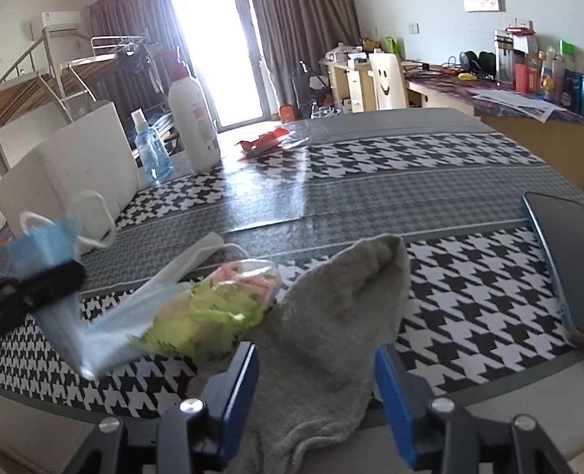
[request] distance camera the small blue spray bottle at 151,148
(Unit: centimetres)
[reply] approximately 43.6 centimetres
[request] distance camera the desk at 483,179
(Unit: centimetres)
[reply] approximately 25.5 centimetres
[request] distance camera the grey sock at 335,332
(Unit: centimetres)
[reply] approximately 14.0 centimetres
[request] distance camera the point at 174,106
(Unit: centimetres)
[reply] approximately 36.1 centimetres
